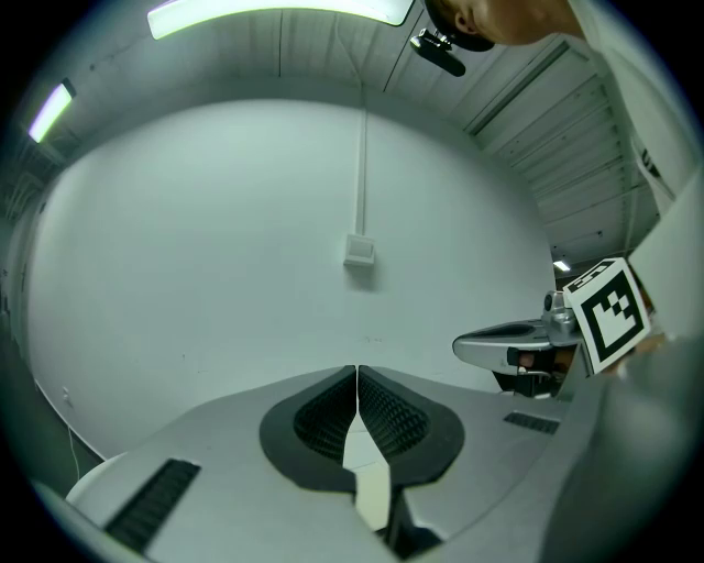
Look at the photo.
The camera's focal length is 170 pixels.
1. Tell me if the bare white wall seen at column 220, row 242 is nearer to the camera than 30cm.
No.
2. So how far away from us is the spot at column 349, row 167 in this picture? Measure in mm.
538mm.
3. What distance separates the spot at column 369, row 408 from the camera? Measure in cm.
8.8cm.
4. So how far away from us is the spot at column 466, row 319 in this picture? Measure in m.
0.584m.
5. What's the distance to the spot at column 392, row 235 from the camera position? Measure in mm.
541mm.
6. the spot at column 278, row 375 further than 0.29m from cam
Yes.
